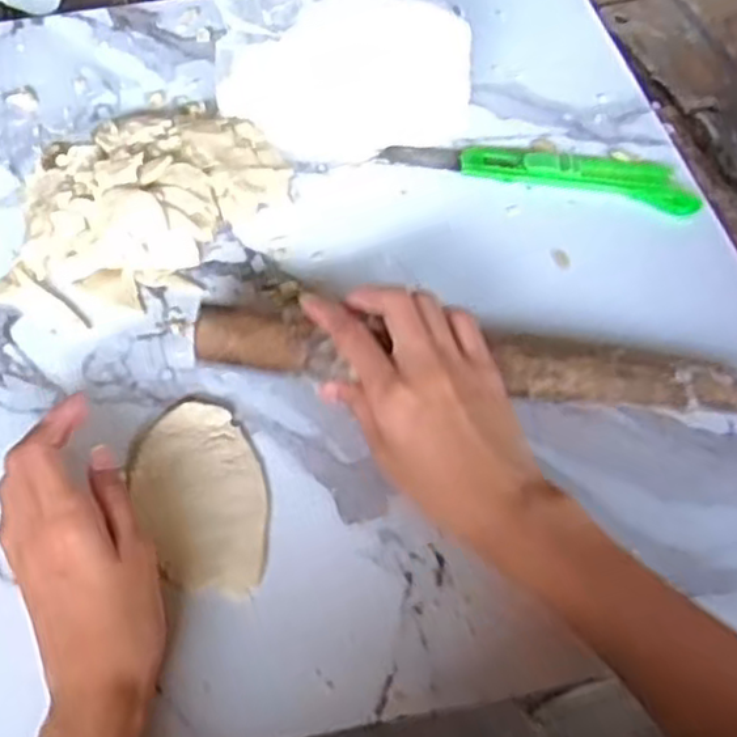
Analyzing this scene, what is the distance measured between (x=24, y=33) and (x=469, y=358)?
0.409 m

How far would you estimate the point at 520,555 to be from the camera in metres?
0.417

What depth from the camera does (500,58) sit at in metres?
0.623

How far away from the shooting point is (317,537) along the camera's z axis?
46.9 cm

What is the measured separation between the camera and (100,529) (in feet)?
1.328

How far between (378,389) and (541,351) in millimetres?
97

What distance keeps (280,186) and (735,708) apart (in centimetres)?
33.9

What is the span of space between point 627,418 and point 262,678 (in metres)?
0.236

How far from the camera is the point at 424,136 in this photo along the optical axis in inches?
23.21

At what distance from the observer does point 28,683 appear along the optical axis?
427mm

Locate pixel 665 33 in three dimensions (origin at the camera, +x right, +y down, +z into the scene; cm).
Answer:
(21.6, -25.0, 66.4)

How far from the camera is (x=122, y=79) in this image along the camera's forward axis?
587 millimetres

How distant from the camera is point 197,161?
1.693ft

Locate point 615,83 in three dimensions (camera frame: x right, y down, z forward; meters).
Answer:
(0.169, -0.201, 0.628)

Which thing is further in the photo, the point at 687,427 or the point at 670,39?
the point at 670,39

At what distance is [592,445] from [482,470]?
0.342 ft

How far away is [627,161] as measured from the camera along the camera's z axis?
22.80 inches

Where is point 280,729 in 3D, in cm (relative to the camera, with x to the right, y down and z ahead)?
(-4.3, 15.8, 43.3)

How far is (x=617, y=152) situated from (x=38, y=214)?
0.372 meters

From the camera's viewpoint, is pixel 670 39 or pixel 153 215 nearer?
pixel 153 215
